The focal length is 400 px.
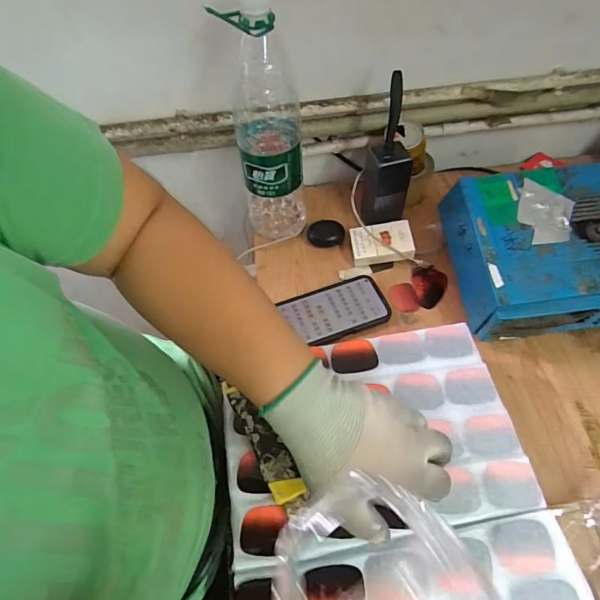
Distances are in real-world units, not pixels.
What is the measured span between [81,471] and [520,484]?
353 millimetres

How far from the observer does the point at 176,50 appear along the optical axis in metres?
0.518

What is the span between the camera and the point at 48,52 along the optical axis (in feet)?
1.663

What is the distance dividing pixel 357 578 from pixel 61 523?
0.725 ft

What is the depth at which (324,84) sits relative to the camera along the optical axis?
0.708 m

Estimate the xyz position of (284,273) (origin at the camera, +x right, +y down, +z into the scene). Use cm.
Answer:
(-2.4, -4.1, 61.2)

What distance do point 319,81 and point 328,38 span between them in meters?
0.110

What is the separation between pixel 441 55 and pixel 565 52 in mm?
228

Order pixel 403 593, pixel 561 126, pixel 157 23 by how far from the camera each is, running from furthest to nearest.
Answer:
pixel 561 126, pixel 157 23, pixel 403 593

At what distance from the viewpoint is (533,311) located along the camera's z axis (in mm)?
466

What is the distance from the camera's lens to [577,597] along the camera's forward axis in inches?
12.10

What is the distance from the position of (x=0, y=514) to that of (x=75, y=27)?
53.7 cm

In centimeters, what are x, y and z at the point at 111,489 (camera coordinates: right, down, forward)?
(-12.3, 12.3, 26.2)

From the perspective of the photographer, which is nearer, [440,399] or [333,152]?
[440,399]

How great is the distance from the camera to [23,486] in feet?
0.753

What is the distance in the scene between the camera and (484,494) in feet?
1.154

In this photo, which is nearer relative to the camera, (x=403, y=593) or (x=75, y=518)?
(x=75, y=518)

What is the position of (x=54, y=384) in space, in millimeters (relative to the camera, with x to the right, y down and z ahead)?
(-144, 50, 236)

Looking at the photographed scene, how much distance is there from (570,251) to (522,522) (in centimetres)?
31.6

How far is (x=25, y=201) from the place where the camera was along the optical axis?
237mm

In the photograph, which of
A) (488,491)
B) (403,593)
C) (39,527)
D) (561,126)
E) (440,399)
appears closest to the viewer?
(39,527)

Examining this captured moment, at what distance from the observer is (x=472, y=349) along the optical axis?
0.427 meters
